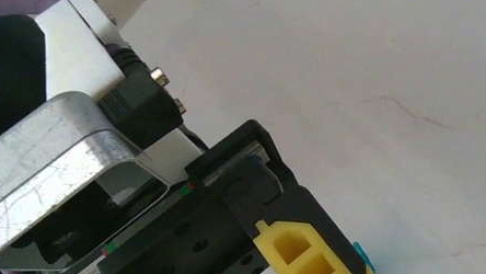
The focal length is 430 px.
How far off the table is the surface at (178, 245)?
226 millimeters
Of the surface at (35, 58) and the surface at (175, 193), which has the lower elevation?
the surface at (175, 193)
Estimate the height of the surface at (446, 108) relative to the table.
0 millimeters
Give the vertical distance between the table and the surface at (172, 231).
233 millimeters
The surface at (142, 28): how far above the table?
0 millimeters
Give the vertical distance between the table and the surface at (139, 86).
286 millimeters
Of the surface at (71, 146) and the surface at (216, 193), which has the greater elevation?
the surface at (71, 146)
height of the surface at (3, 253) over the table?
298 millimeters
